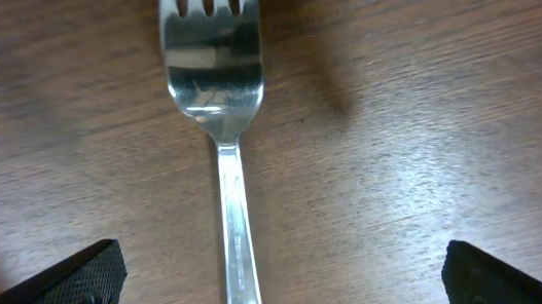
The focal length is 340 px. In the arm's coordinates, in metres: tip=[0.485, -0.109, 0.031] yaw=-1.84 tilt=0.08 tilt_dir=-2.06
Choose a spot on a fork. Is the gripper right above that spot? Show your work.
Fork: at (211, 43)
Where the gripper would land: (272, 184)
Offset right in the image ≈ -0.017 m
Offset up in the image ≈ 0.055 m
Image right, in the arm's axes = (cos(yaw), sin(yaw)) = (cos(-1.84), sin(-1.84)) = (-0.266, -0.964)
Image up, in the arm's axes = (-sin(yaw), cos(yaw)) = (0.964, -0.266)
Move = offset right × image right + offset up × image up = -0.017 × (-0.266, -0.964) + 0.055 × (0.964, -0.266) = (0.058, 0.002) m
New position = tip + move = (0.485, -0.109) + (0.058, 0.002) = (0.543, -0.107) m
Distance to move = √(0.058² + 0.002²) = 0.058 m
Lined up (within 0.02 m)? 0.058 ≥ 0.02, so no
